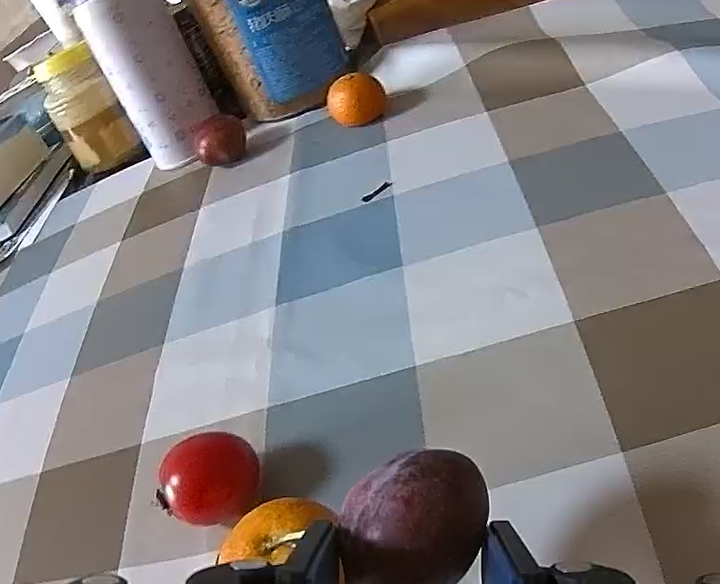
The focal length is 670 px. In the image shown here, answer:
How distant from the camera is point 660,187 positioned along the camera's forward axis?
0.953 ft

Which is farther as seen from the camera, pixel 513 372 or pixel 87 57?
pixel 87 57

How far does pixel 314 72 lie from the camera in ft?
1.554

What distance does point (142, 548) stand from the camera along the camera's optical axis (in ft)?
0.791

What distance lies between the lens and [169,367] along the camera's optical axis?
32.0 cm

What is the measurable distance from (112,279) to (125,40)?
0.172 m

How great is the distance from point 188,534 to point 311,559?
0.147 meters

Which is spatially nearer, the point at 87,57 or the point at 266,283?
the point at 266,283

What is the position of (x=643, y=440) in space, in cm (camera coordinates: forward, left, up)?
(20.1, -9.0, -4.6)

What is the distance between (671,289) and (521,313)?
60 mm

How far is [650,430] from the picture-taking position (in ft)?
0.664

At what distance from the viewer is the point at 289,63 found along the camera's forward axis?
46.1cm

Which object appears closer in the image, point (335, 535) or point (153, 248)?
point (335, 535)

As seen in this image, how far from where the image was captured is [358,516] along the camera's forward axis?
0.429ft

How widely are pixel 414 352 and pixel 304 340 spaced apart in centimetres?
5.4

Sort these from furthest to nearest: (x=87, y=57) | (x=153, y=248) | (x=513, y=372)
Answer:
(x=87, y=57) > (x=153, y=248) > (x=513, y=372)

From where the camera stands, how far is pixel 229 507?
0.225m

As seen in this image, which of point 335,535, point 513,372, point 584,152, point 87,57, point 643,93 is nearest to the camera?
point 335,535

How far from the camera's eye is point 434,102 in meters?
0.430

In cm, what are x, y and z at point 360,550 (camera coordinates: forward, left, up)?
(12.7, 0.0, -5.1)

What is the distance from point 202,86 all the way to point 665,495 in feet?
1.407

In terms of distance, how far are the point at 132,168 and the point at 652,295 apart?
0.439 meters

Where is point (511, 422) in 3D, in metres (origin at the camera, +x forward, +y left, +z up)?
(0.226, -0.052, -0.044)
